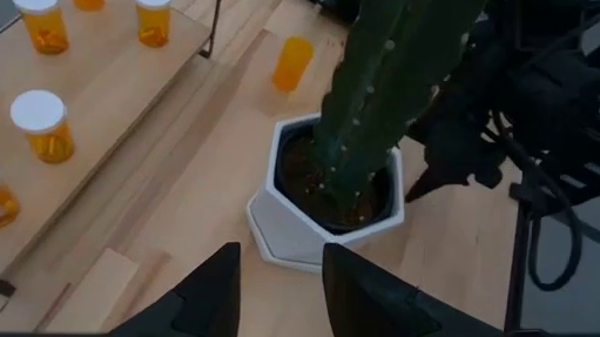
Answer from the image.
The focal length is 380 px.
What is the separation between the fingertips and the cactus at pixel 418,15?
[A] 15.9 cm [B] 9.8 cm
[A] 15.9 cm
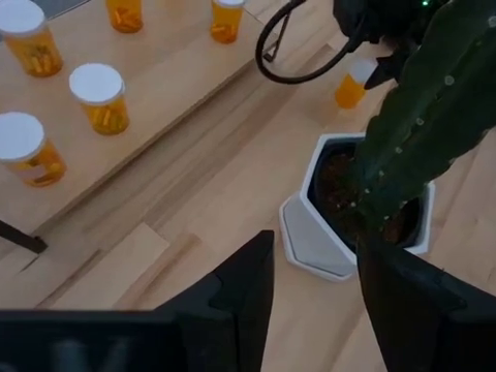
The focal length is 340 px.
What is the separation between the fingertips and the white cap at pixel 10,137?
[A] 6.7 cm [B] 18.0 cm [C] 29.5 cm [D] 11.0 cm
[C] 29.5 cm
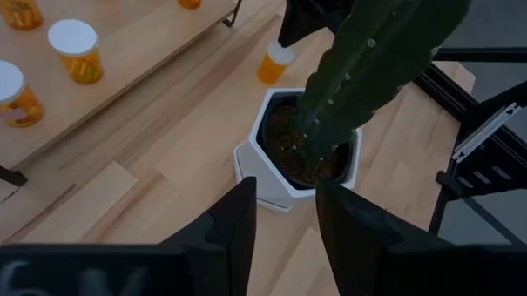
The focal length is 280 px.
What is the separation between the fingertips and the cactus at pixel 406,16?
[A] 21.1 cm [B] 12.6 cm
[B] 12.6 cm
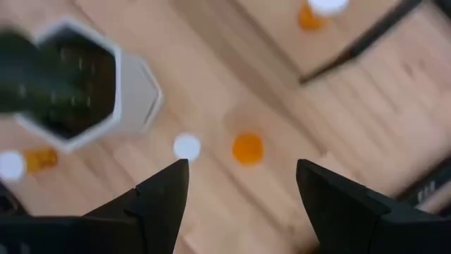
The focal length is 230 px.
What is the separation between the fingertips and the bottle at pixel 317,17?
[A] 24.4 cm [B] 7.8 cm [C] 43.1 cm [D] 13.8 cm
[A] 24.4 cm
